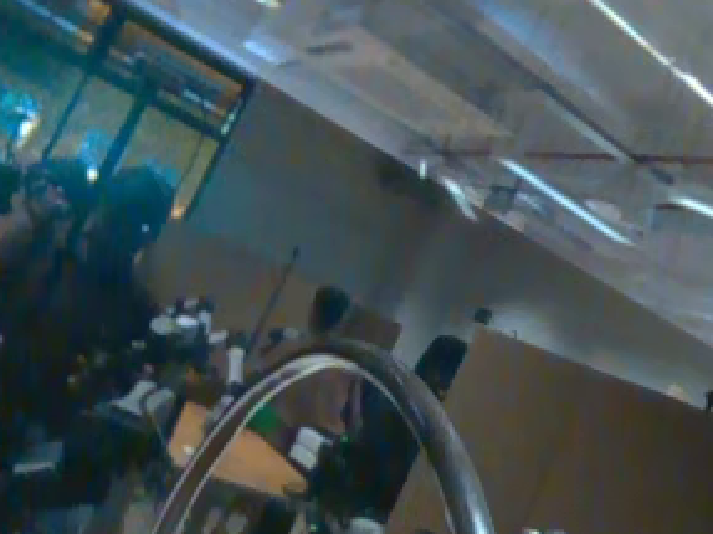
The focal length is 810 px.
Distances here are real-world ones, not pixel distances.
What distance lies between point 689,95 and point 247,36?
475 mm

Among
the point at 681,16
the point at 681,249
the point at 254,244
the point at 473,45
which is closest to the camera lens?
the point at 254,244

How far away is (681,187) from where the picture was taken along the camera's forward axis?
866 millimetres

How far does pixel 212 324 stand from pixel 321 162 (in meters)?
0.16

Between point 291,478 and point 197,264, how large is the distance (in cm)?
20.9

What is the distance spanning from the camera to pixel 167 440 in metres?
0.65

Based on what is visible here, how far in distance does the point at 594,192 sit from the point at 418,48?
9.77 inches

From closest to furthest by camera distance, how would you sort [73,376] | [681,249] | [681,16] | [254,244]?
[73,376] < [254,244] < [681,16] < [681,249]

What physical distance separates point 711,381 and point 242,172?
0.62m

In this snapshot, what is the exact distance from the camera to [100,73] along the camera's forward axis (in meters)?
0.60

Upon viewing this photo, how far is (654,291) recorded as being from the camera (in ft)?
2.85

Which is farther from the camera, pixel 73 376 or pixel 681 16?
pixel 681 16

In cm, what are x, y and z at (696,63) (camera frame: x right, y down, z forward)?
(36.7, -22.2, 83.3)

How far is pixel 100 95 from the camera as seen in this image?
600mm

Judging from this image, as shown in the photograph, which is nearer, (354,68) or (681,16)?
(354,68)

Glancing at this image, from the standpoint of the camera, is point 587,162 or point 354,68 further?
point 587,162

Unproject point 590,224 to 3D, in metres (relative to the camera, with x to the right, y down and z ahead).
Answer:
(0.243, -0.044, 0.817)

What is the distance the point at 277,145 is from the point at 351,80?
0.08 metres

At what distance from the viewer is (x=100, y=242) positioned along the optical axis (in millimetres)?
612

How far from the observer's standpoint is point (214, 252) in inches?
25.51

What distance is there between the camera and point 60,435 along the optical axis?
616mm

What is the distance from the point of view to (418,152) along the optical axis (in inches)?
28.17

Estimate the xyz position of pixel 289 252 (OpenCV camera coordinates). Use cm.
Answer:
(-5.2, -1.2, 67.4)
